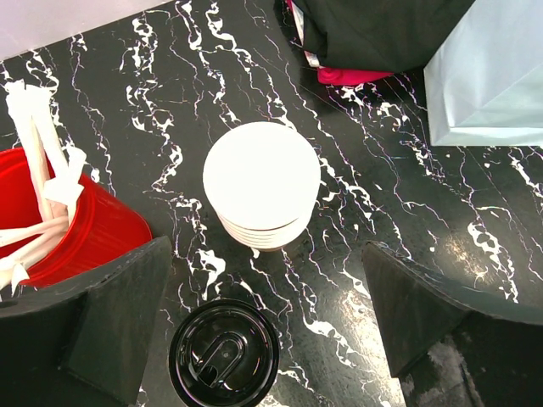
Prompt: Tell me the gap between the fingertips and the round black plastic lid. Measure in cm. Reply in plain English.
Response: Distance from the fingertips to the round black plastic lid: 17.4 centimetres.

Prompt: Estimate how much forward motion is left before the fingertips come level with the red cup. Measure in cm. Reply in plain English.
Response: Looking down the gripper's axis, the fingertips are behind the red cup by 8.7 centimetres.

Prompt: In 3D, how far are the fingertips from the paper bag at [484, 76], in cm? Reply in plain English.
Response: From the fingertips, the distance to the paper bag comes to 30.5 centimetres.

